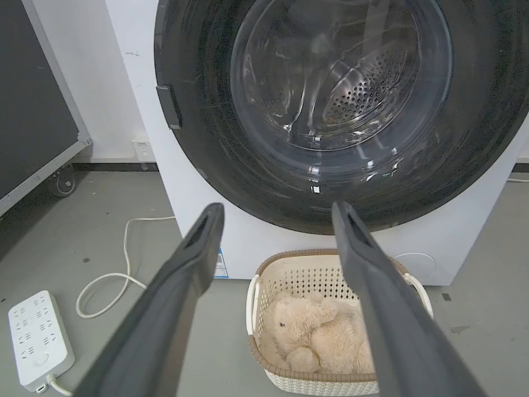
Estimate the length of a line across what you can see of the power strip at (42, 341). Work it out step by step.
Actual size ≈ 11.3 cm
Edge pixels: (14, 351), (65, 333)
Apparent size = √((65 − 14)² + (351 − 333)²) = 54 px
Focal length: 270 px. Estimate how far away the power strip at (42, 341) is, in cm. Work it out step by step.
Distance from the camera = focal length × actual size ÷ apparent size = 270 × 11.3 ÷ 54 = 56.5 cm
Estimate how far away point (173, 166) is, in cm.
48.0
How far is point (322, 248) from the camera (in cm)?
57.7
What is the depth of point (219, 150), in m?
0.43
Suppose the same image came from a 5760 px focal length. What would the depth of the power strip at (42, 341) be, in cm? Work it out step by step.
Distance from the camera = focal length × actual size ÷ apparent size = 5760 × 11.3 ÷ 54 = 1205.3 cm
